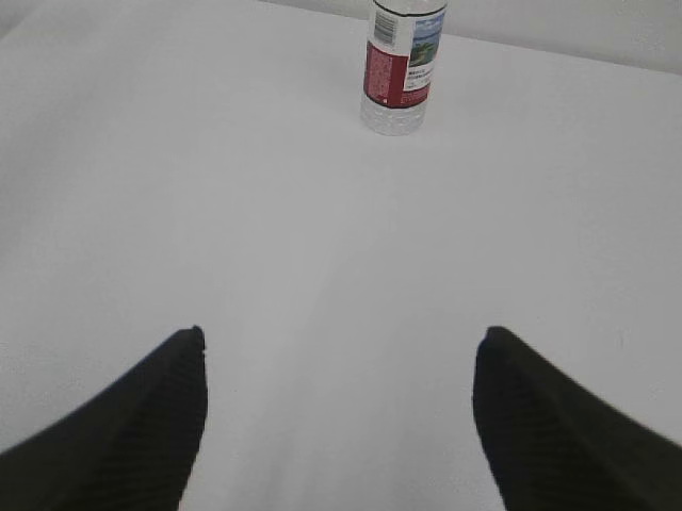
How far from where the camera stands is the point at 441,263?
0.405 meters

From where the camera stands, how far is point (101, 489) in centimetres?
7.2

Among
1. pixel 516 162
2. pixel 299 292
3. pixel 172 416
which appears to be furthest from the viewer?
pixel 516 162

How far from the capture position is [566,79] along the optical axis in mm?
575

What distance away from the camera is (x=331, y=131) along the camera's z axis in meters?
0.505

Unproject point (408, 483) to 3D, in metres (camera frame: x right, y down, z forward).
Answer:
(0.038, 0.142, 0.303)

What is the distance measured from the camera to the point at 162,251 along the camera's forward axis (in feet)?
1.315

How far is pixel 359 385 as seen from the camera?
1.109ft

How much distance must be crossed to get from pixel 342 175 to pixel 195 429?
37.1cm

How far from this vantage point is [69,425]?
0.079 m

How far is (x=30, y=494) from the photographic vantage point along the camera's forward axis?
6.4 cm

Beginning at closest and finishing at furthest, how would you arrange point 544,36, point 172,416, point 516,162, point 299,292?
point 172,416
point 299,292
point 516,162
point 544,36

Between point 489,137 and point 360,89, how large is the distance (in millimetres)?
142

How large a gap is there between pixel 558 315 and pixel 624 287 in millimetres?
63

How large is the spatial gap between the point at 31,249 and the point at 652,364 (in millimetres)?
453

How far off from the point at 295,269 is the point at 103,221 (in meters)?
0.159

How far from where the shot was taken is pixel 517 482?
0.095 metres

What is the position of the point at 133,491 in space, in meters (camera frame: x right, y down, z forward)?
(-0.032, 0.039, 0.081)

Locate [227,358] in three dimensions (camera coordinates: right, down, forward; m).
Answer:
(-0.077, 0.081, 0.346)

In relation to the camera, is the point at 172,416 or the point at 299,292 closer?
the point at 172,416

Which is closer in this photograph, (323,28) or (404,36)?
(404,36)

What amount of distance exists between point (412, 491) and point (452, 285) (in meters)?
0.148

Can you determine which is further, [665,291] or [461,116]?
[461,116]
